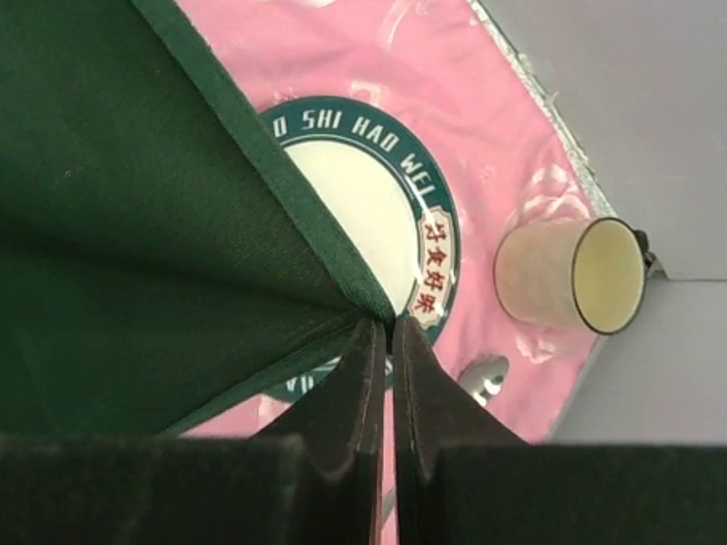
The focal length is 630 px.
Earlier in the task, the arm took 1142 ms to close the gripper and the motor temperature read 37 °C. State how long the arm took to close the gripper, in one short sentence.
The arm took 1142 ms to close the gripper.

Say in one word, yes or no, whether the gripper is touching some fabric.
Yes

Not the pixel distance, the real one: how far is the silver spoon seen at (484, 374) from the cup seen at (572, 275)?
0.106 m

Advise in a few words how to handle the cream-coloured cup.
Grip gently and keep upright.

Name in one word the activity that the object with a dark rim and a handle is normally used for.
Drinking

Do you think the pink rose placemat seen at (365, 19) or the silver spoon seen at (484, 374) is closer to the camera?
the pink rose placemat

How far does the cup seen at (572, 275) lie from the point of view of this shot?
0.442 m

